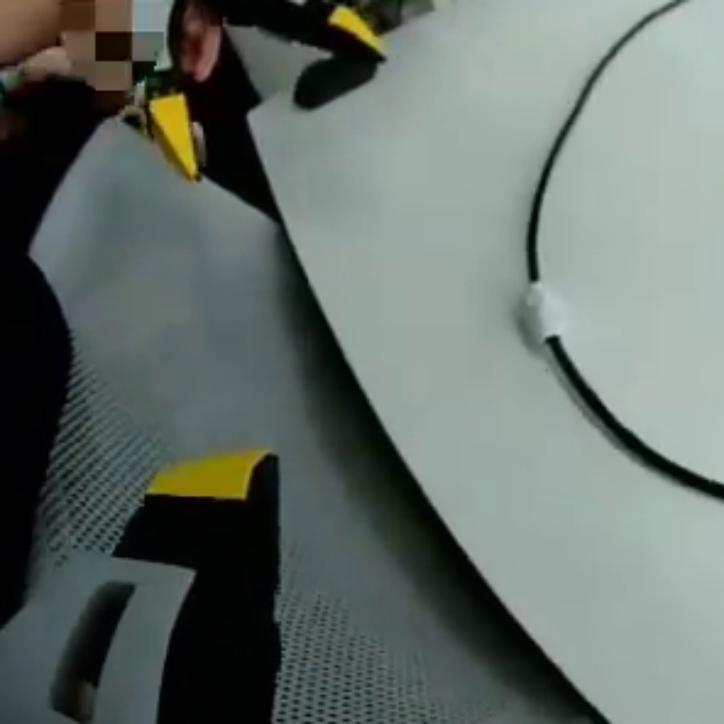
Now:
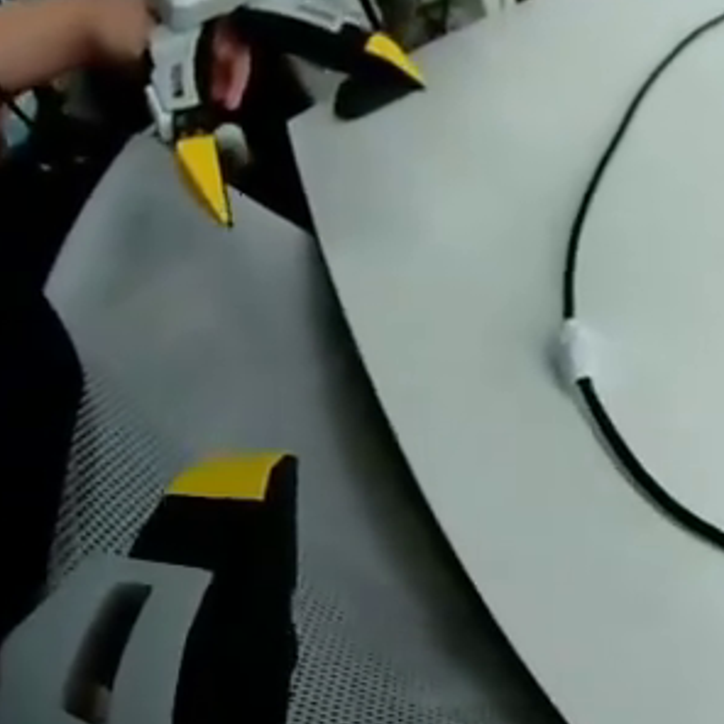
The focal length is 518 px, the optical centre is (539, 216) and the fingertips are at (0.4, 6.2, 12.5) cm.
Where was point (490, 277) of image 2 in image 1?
[456, 247]
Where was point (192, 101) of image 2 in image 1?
[166, 65]
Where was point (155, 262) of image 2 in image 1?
[131, 244]
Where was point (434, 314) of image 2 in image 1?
[403, 286]
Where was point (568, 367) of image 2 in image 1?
[536, 327]
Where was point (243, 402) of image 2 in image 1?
[219, 389]
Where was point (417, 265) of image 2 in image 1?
[384, 234]
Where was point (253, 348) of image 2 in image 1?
[227, 333]
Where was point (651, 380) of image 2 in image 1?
[616, 344]
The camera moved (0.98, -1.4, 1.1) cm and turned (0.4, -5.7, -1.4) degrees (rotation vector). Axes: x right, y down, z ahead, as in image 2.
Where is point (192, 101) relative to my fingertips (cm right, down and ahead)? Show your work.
Same point in image 1: (166, 65)
Lens distortion: too large to triangulate
Estimated depth ≈ 22.3 cm
Right of the camera ≈ -18.3 cm
Down from the camera ≈ -6.1 cm
Offset = (right, down, depth) - fingertips = (-18.3, -6.1, 22.3) - (0.4, 6.2, 12.5) = (-18.7, -12.3, 9.8) cm
Between the fingers? no
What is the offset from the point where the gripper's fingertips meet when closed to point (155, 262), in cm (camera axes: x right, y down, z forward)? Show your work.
Same point in image 1: (131, 244)
Lens distortion: too large to triangulate
Estimated depth ≈ 24.9 cm
Right of the camera ≈ -23.2 cm
Down from the camera ≈ 2.8 cm
Offset = (right, down, depth) - fingertips = (-23.2, 2.8, 24.9) - (0.4, 6.2, 12.5) = (-23.6, -3.4, 12.4) cm
Between the fingers? no
